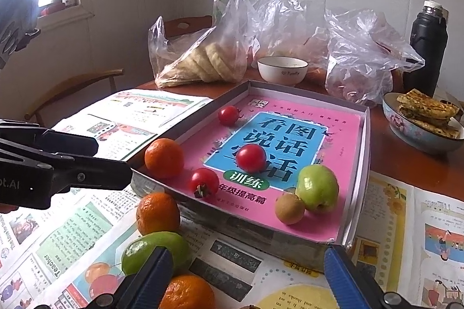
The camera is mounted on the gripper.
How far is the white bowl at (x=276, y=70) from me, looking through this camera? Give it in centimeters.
46.9 centimeters.
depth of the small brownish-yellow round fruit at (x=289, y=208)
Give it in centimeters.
19.9 centimeters.
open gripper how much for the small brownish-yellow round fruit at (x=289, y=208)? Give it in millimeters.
24 millimeters.
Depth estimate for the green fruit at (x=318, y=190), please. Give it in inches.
7.9 inches.
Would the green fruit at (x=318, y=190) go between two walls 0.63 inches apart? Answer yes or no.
No.
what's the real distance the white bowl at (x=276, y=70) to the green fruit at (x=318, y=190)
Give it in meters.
0.359 meters.
